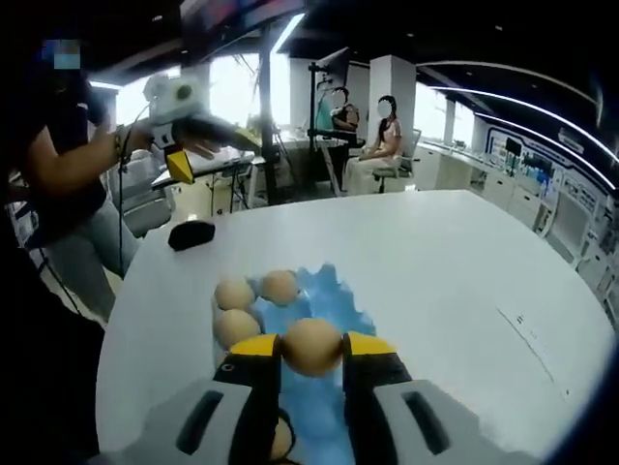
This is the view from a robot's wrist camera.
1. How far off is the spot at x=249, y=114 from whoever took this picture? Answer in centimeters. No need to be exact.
39
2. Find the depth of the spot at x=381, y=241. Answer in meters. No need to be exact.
0.36
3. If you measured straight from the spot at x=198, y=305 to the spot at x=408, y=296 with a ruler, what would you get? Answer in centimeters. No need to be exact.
28
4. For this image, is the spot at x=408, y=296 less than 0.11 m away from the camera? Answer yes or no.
no
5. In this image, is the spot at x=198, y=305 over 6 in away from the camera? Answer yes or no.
yes
